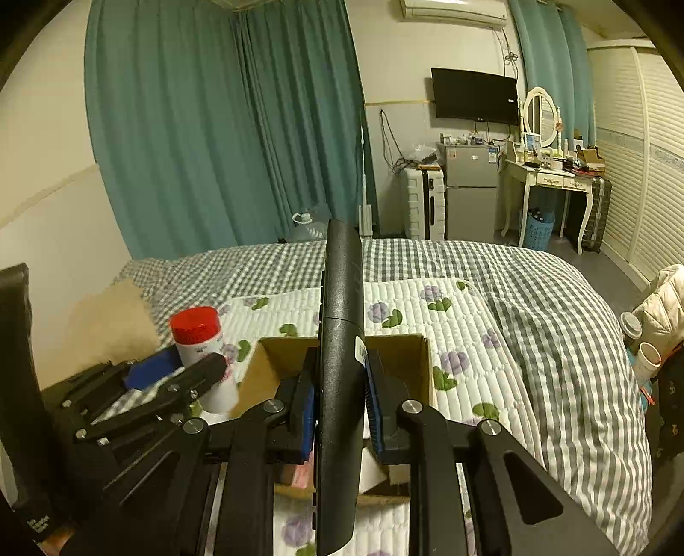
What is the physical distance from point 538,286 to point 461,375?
0.816 feet

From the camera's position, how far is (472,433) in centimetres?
6.7

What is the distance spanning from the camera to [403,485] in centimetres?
24.4

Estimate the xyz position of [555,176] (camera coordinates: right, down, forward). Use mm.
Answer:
(1568, -815, 1329)

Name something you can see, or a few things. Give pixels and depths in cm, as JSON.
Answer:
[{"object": "black remote control", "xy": [339, 363], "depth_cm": 10.0}, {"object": "grey checked bedspread", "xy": [555, 308], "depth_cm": 32.6}, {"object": "box", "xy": [410, 359], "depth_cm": 32.3}]

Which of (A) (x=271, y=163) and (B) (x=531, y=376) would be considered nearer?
(B) (x=531, y=376)

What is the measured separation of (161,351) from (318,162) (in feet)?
7.40

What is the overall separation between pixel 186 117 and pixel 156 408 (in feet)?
5.38

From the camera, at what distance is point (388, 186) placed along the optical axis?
2.08 metres

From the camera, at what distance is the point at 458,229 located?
71.52 inches

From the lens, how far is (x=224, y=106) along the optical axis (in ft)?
4.67

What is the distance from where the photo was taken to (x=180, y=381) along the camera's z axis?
117 mm

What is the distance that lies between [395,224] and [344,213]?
47.0cm

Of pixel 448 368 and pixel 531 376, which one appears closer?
pixel 531 376

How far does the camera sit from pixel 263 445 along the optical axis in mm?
60

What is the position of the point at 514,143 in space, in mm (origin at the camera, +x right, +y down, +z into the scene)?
(1365, -1134, 1514)

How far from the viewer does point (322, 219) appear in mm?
2227

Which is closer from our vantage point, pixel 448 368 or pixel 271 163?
pixel 448 368
